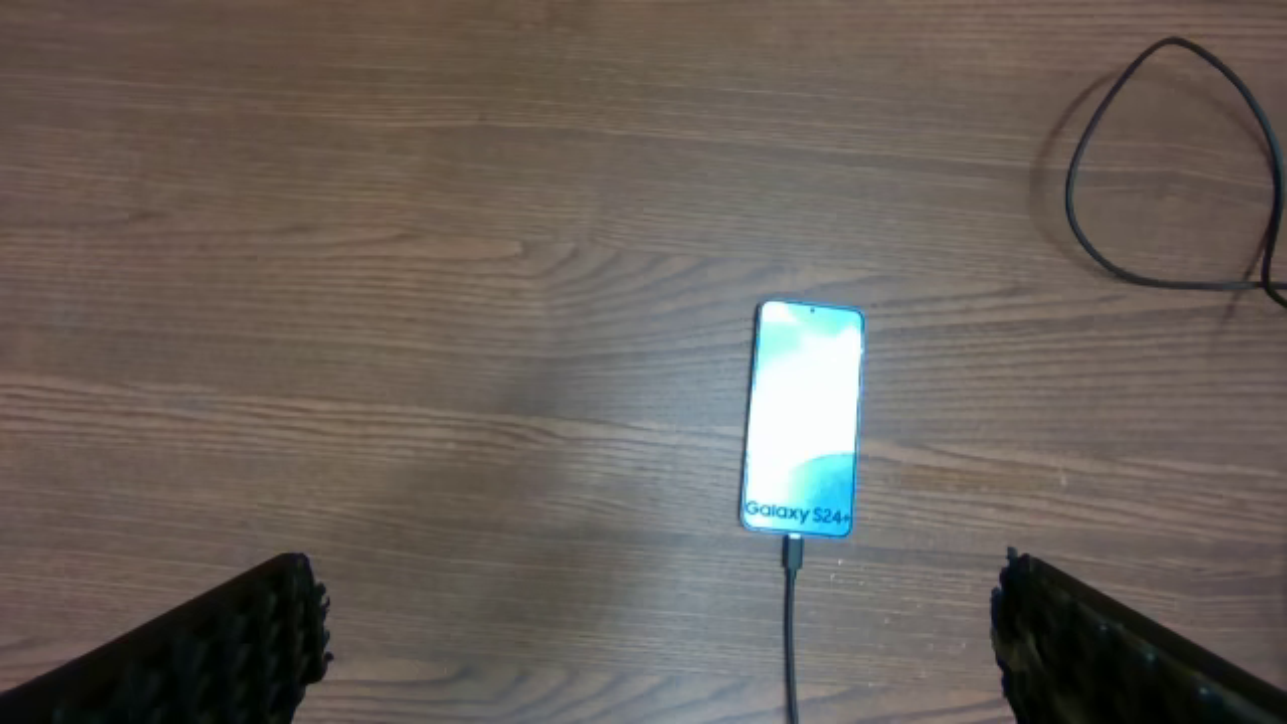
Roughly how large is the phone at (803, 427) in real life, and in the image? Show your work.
Actual size ≈ 15.5 cm
Opposite edges: (797, 531), (812, 304)
Size in pixels = √((812 - 797)² + (531 - 304)²) = 227 px
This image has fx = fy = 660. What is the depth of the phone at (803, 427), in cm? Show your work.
Depth = focal length · actual size / size in pixels = 660 · 15.5 / 227 = 45.1 cm
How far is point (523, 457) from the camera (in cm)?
43.9
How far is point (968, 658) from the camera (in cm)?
43.3
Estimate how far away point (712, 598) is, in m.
0.43
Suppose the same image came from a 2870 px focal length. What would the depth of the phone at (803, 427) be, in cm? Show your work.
Depth = focal length · actual size / size in pixels = 2870 · 15.5 / 227 = 196.0 cm
